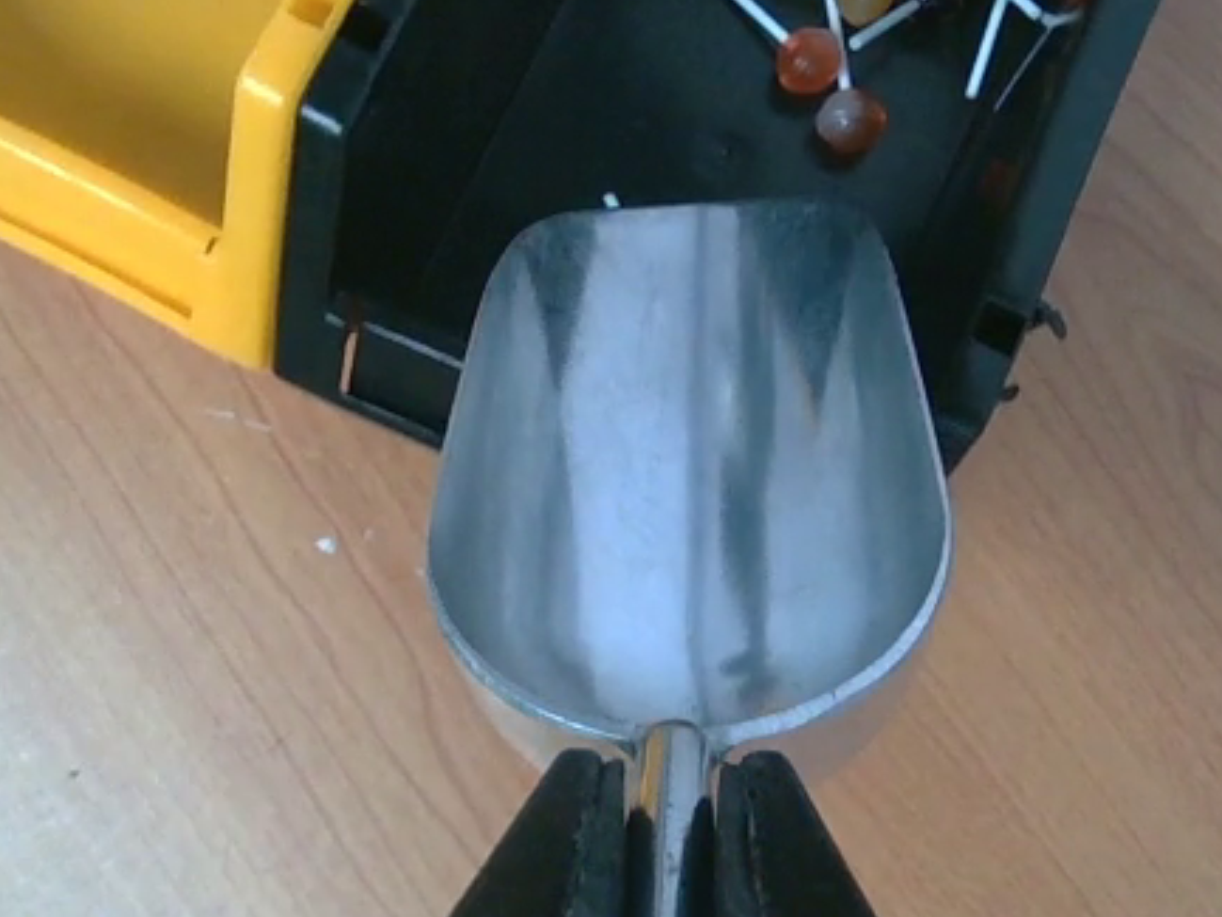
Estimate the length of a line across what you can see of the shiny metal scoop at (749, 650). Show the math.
Actual span ≈ 4.5 cm
Endpoints: (455, 650), (910, 650)
Span in the image = 910 − 455 = 455 px
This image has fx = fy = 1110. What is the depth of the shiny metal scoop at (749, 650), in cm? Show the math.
Distance from the camera = focal length × actual span / span in the image = 1110 × 4.5 / 455 = 11.0 cm
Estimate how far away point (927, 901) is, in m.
0.240
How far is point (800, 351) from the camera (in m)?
0.130
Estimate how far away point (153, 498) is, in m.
0.245
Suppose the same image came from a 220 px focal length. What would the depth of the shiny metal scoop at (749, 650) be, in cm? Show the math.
Distance from the camera = focal length × actual span / span in the image = 220 × 4.5 / 455 = 2.2 cm
